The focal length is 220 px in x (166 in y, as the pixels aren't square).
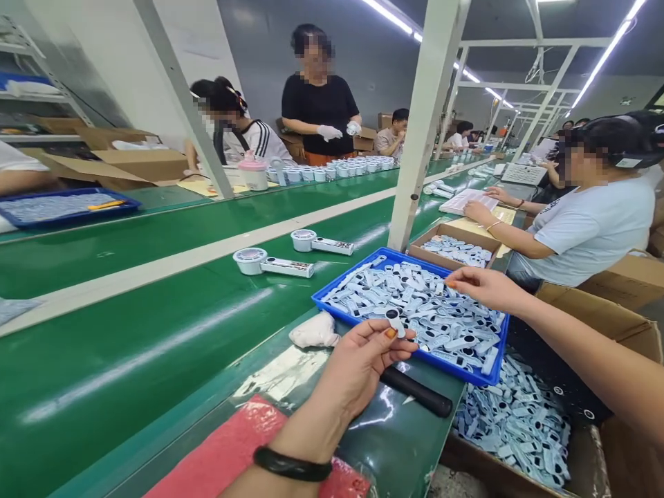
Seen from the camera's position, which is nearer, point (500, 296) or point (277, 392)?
point (500, 296)

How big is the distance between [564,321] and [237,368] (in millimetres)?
437

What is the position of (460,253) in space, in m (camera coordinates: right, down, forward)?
(0.340, 0.017, 0.523)

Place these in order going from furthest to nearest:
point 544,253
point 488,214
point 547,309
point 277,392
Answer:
point 488,214, point 544,253, point 277,392, point 547,309

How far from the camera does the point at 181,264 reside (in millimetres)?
588

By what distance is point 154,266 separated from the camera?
579 millimetres

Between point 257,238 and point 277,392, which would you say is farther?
point 257,238

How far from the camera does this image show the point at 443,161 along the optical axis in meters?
2.195

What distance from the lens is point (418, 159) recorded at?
0.345 metres

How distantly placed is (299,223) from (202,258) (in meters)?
0.277

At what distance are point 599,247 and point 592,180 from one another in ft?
0.951

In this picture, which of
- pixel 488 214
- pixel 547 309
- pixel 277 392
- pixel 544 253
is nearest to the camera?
pixel 547 309

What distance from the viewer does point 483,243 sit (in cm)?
52.3

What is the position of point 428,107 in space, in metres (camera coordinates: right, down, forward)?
(0.135, -0.269, 0.286)

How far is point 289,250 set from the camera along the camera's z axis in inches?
25.81

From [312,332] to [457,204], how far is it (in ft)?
2.778

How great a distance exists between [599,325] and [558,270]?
38.5 centimetres

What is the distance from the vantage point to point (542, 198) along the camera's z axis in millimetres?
1671

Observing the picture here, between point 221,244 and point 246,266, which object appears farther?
point 221,244

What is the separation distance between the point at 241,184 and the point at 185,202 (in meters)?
0.219

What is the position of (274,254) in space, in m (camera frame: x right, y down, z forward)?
(-0.141, 0.019, 0.654)

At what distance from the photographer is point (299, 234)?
1.976 feet

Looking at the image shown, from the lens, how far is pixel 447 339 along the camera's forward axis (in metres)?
0.305
